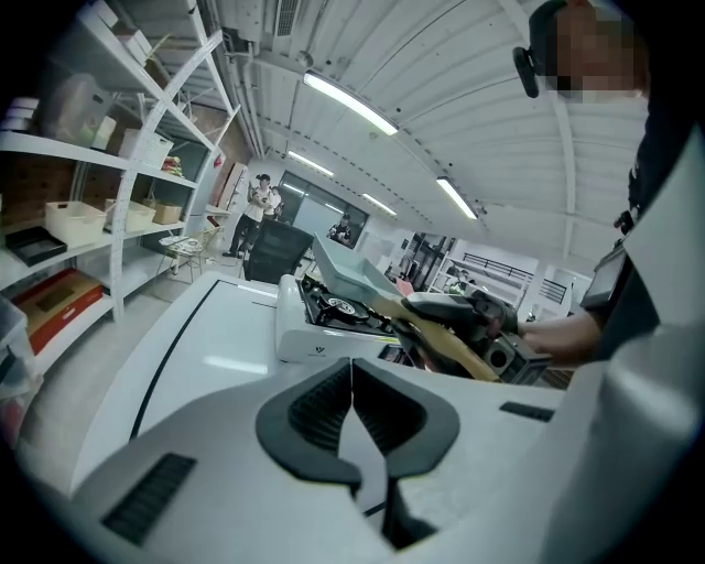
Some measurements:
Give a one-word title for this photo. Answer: Workshop
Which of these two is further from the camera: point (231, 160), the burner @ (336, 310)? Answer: Point (231, 160).
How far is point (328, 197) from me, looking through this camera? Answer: 4.43 m.
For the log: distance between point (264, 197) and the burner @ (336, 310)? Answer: 3.08 m.
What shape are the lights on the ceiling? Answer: They are long, thin strips.
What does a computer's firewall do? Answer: Blocks unwanted network traffic
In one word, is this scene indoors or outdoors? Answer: Indoors
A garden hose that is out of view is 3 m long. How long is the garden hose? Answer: The garden hose is 3 m long.
